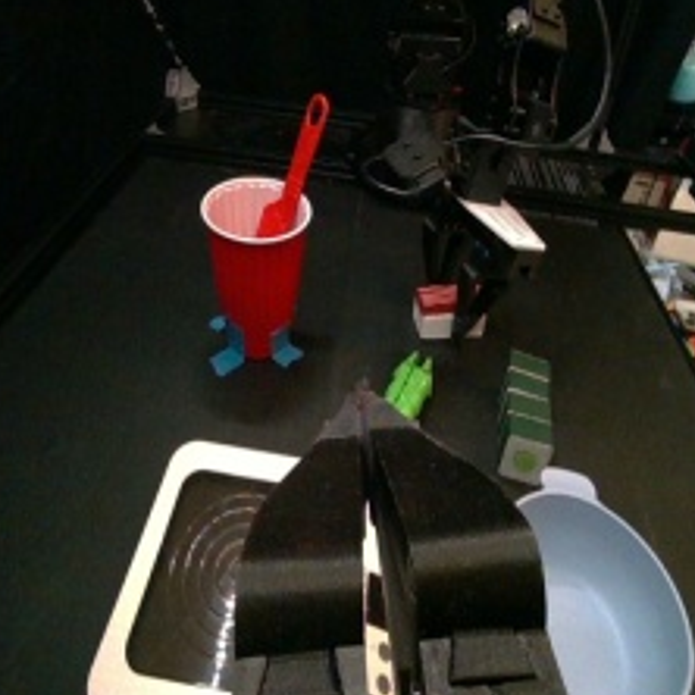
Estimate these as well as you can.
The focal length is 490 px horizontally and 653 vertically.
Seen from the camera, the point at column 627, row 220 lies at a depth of 737 millimeters.
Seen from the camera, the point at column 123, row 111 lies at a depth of 838 millimeters.
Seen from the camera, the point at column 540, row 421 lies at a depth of 419 millimeters.
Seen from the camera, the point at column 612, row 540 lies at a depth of 352 millimeters.
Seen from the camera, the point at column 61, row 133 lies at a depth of 733 millimeters.
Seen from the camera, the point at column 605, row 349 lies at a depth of 557 millimeters.
